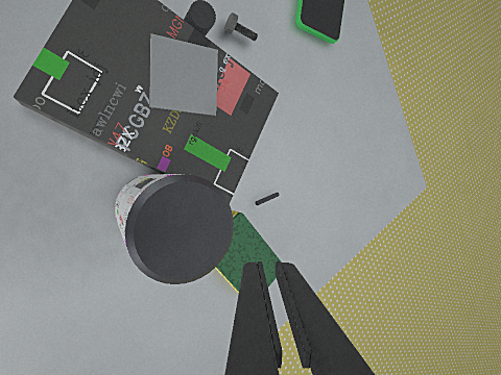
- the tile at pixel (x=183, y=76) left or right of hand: left
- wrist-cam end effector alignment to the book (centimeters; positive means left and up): [10.9, 6.8]
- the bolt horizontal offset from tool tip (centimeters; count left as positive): 0.8
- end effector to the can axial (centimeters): 6.4
